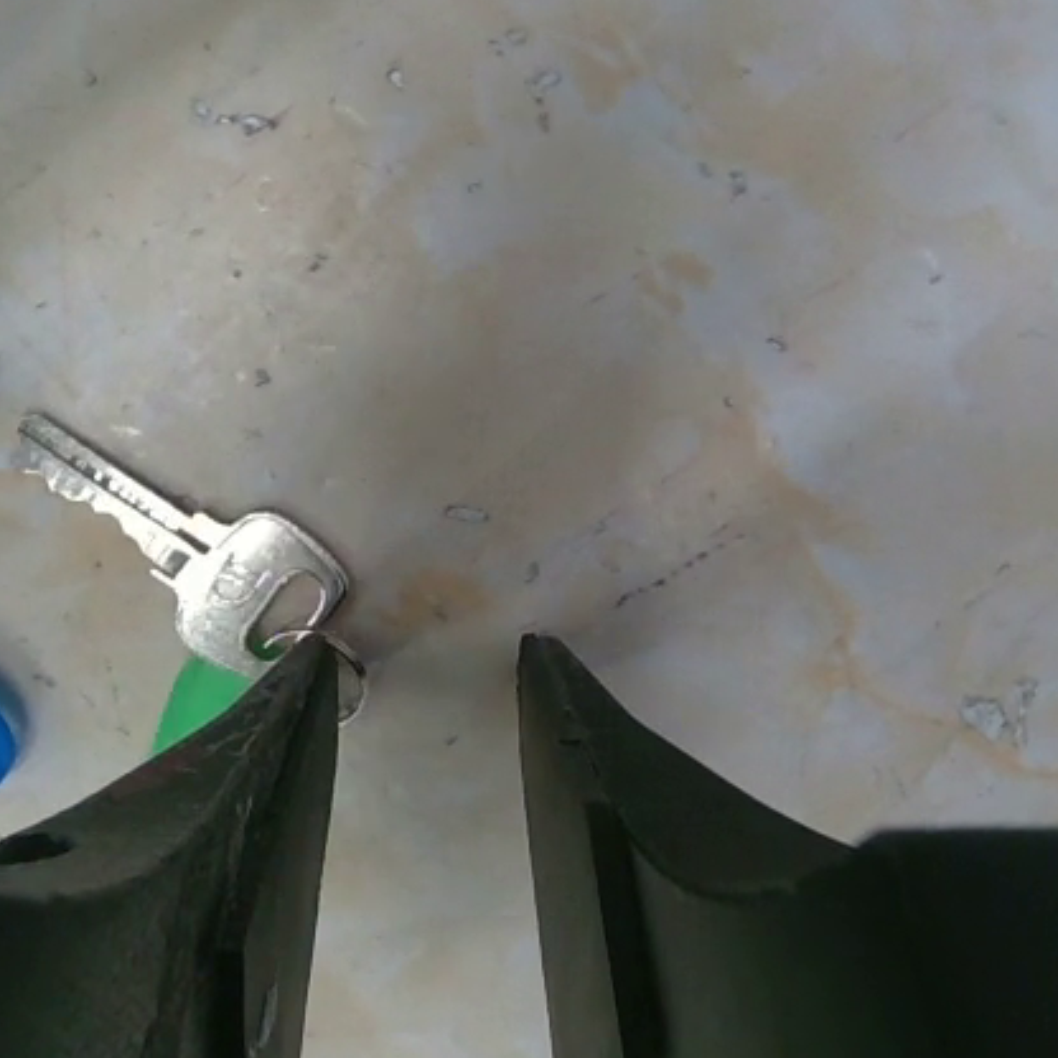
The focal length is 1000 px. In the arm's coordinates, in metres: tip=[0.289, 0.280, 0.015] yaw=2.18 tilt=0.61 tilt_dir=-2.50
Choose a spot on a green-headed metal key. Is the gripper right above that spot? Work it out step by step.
Green-headed metal key: pixel (222, 570)
Where the gripper would land: (433, 645)
Error right in the picture ≈ -0.031 m
Error up in the picture ≈ 0.011 m
Picture right, in the arm's axes = (cos(yaw), sin(yaw)) = (cos(2.18), sin(2.18)) = (-0.572, 0.820)
Picture up, in the arm's axes = (-sin(yaw), cos(yaw)) = (-0.820, -0.572)
Move = error right × picture right + error up × picture up = -0.031 × (-0.572, 0.820) + 0.011 × (-0.820, -0.572) = (0.009, -0.032) m
Target = tip + move = (0.289, 0.280) + (0.009, -0.032) = (0.298, 0.248) m
Length of the move = √(0.009² + (-0.032)²) = 0.033 m
Lined up (within 0.02 m)? 0.033 ≥ 0.02, so no
